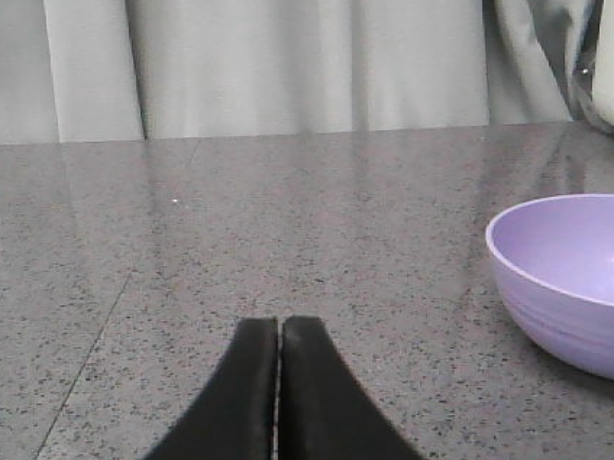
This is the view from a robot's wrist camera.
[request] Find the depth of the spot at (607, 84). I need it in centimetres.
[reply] 69.1 centimetres
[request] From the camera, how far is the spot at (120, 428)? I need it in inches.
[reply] 13.0 inches
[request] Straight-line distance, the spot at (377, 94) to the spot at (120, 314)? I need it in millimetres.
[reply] 461 millimetres
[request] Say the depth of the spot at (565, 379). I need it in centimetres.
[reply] 35.3 centimetres
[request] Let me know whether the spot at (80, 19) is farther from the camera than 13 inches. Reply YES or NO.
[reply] YES
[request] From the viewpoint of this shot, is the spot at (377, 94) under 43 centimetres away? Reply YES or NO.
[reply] NO
